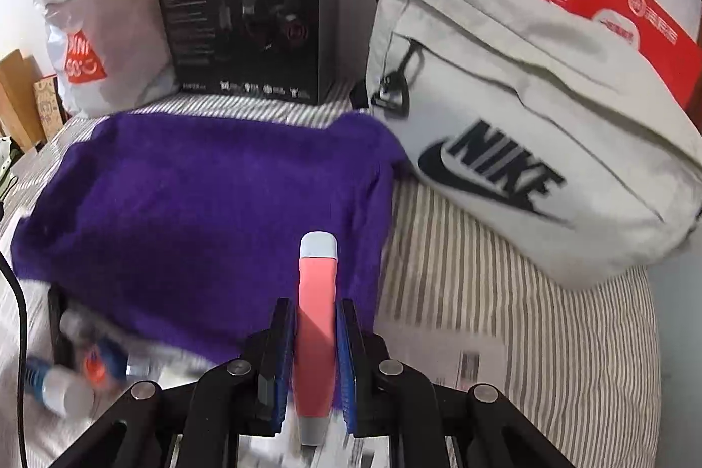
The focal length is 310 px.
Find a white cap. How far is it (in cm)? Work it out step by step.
Position in the image: (318, 244)
Endpoints: (300, 244), (336, 245)
Size in pixels = √((336 - 300)² + (245 - 244)²) = 36 px
Actual size ≈ 1.6 cm
Distance from the camera = focal length × actual size / size in pixels = 310 × 1.6 / 36 = 13.8 cm
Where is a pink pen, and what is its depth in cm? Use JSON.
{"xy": [312, 371], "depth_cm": 10.6}
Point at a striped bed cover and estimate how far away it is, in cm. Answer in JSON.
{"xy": [556, 339], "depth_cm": 18.9}
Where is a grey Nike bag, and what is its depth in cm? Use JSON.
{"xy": [522, 110], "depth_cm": 17.6}
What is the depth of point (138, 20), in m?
0.282
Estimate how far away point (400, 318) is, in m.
0.208
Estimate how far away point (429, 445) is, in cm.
4.8
